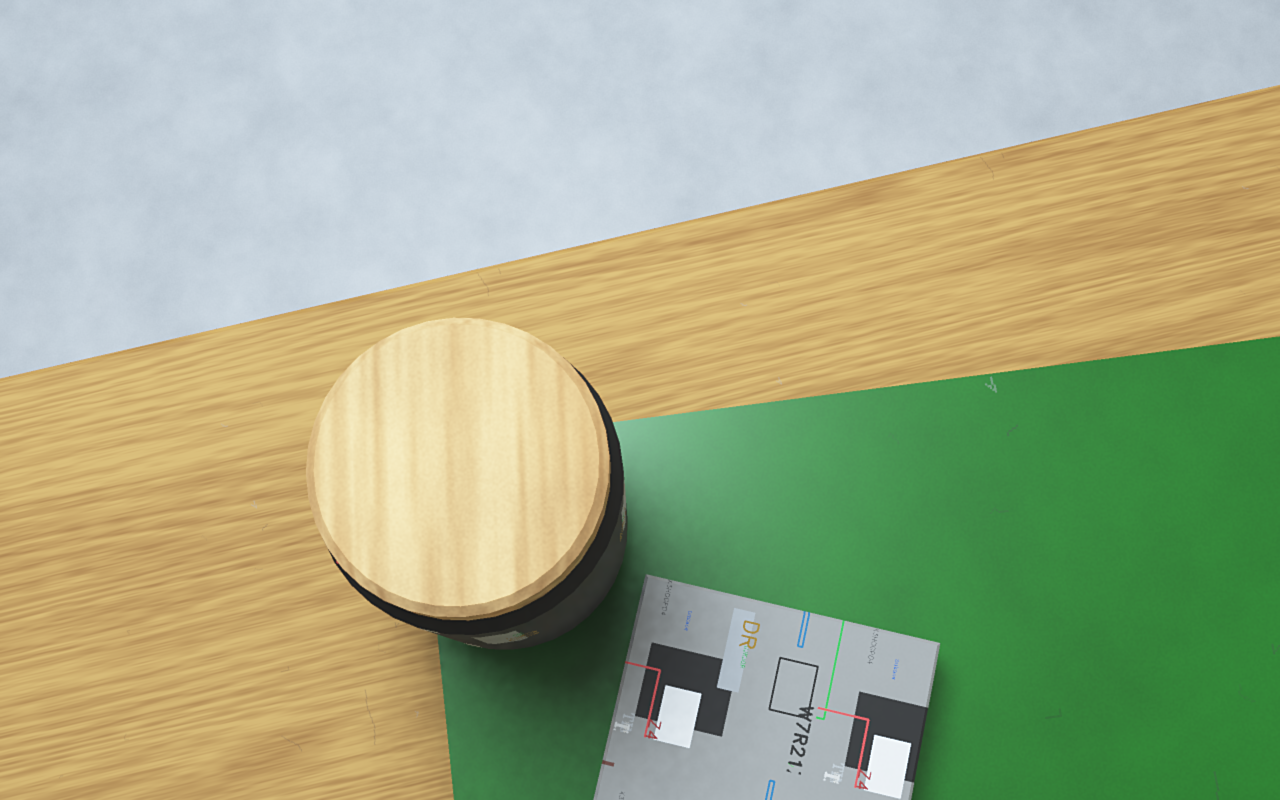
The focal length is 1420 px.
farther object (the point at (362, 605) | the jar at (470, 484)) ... the point at (362, 605)
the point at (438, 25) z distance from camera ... 110cm
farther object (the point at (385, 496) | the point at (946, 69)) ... the point at (946, 69)
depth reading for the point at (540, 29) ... 110cm
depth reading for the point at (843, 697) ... 36cm
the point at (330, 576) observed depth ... 39cm
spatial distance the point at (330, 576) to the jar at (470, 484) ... 13cm
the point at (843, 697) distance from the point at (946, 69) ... 82cm
